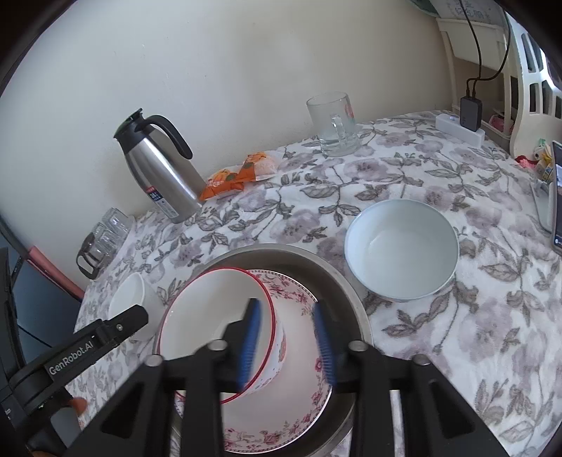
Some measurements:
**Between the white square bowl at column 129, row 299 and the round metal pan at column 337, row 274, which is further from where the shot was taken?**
white square bowl

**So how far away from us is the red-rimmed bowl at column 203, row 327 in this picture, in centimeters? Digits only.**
18.9

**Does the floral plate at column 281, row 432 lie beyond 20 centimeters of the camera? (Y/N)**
N

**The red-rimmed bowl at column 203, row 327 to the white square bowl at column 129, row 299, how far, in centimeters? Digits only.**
24.9

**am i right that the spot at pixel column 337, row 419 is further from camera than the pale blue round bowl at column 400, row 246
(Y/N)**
N

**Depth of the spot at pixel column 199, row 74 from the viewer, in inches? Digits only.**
14.0

